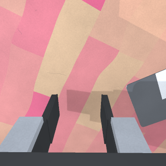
Query: What distance separates the spot at pixel (72, 3) from the camera?
A: 19.8 cm B: 9.3 cm
Result: B
Query: Quick check: how far is the spot at pixel (122, 106) from the spot at pixel (72, 3)?
A: 4.9 cm B: 9.8 cm
Result: B
Query: What's the depth of the spot at pixel (7, 26) in this frame?
A: 2.3 cm B: 4.8 cm C: 10.0 cm D: 20.6 cm
Result: C
Query: From this vantage point, how far off is the spot at pixel (43, 104)?
A: 12.7 cm B: 5.8 cm
Result: A
Query: Range to the spot at pixel (140, 109)?
A: 6.2 cm B: 12.8 cm
Result: B
Query: The spot at pixel (9, 43) closer than the spot at pixel (122, 106)?
A: Yes B: No
Result: A
